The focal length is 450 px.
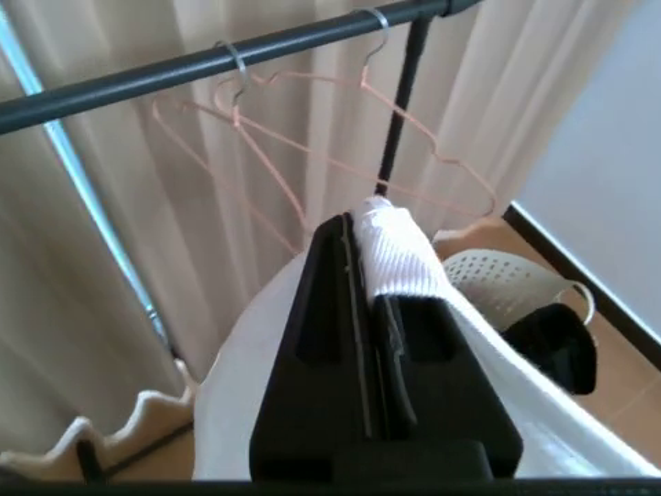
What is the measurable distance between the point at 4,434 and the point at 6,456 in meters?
0.195

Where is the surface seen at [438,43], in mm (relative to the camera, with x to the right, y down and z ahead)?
(215, -408, 898)

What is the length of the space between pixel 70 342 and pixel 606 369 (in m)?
1.638

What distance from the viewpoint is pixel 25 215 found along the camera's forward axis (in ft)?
2.228

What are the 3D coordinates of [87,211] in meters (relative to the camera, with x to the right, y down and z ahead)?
(-0.375, -0.057, 0.687)

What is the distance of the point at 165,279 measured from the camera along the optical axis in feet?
3.010

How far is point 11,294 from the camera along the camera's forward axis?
2.428ft

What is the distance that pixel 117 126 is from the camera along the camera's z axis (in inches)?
24.92

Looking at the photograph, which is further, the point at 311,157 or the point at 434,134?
the point at 434,134

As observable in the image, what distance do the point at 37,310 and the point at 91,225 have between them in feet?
0.795

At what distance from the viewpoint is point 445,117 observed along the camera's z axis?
3.598 ft

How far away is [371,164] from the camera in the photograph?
107.9 cm

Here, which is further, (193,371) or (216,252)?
(193,371)

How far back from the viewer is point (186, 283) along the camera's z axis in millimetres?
1021

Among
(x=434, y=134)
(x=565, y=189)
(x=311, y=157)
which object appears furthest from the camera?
(x=565, y=189)

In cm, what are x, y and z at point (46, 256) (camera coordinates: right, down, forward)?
(-49.3, 1.5, 77.0)

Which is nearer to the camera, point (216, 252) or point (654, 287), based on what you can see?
point (216, 252)

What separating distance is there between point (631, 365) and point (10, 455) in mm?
1961

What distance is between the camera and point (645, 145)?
131.5 cm

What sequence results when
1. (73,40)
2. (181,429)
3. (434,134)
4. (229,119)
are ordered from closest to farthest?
(73,40), (229,119), (434,134), (181,429)

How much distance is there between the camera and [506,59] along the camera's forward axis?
1059 millimetres

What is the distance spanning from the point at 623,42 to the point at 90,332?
156.5cm

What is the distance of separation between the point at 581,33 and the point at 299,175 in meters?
0.856
